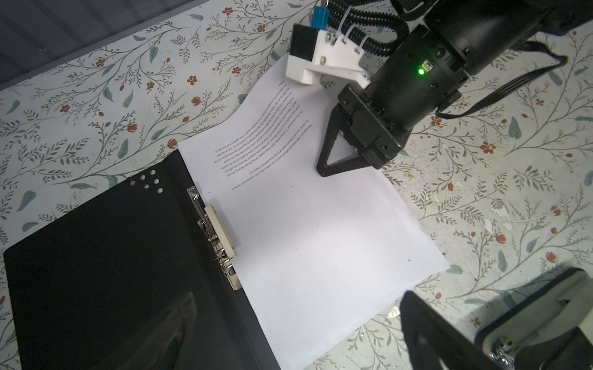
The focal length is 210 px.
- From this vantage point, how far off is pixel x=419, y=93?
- around 0.163 m
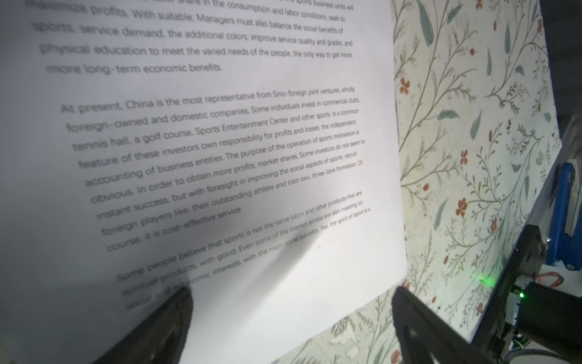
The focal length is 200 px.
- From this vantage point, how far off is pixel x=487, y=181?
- around 0.222 m
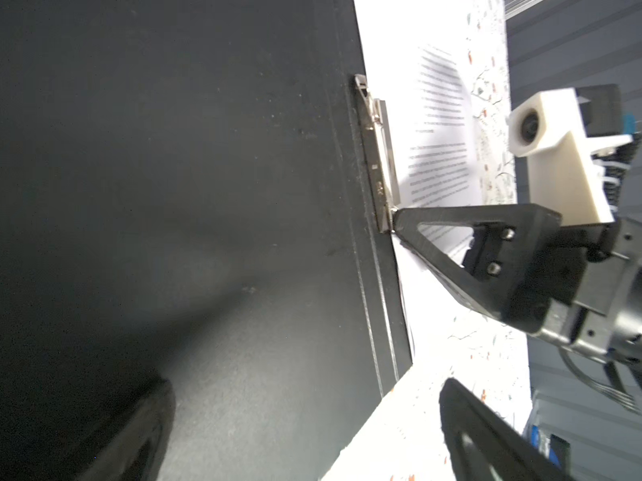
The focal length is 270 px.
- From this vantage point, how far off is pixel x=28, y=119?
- around 0.068 m
